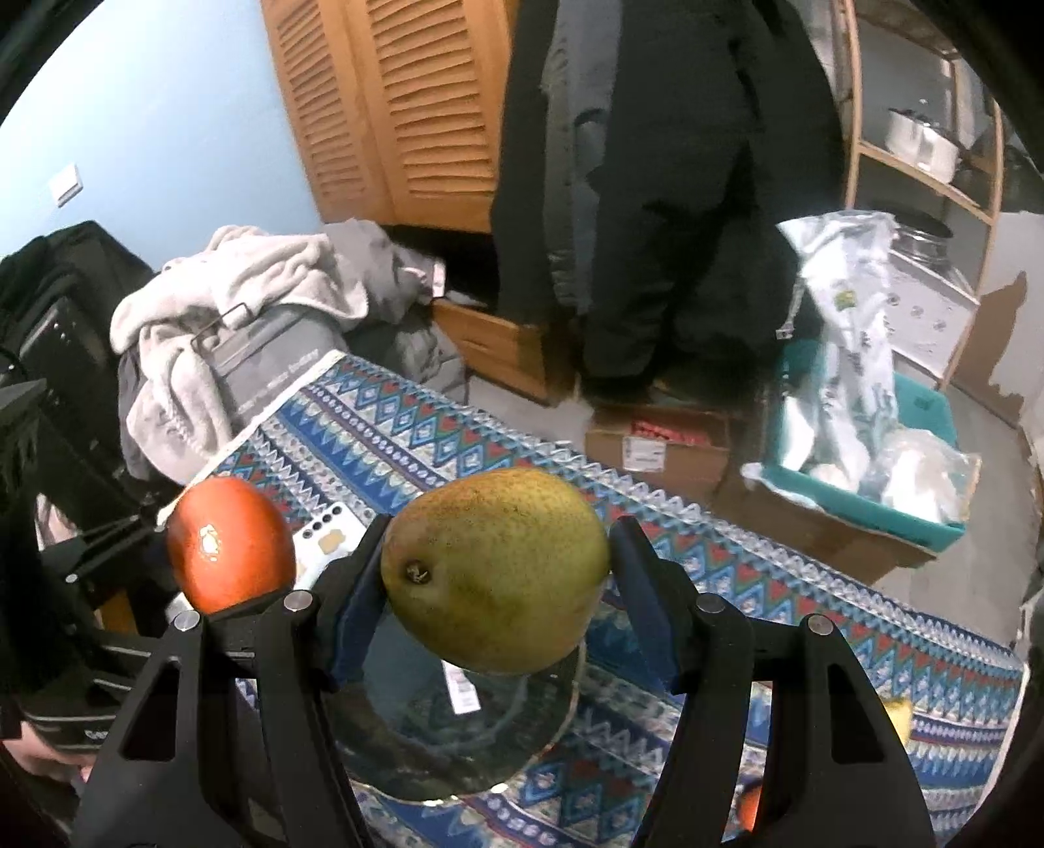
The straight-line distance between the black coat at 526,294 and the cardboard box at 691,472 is forty-two centimetres.
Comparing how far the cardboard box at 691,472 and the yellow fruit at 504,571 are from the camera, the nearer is the yellow fruit.
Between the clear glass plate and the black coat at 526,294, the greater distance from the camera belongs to the black coat.
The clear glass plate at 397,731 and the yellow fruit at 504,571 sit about twenty-nine centimetres from each other.
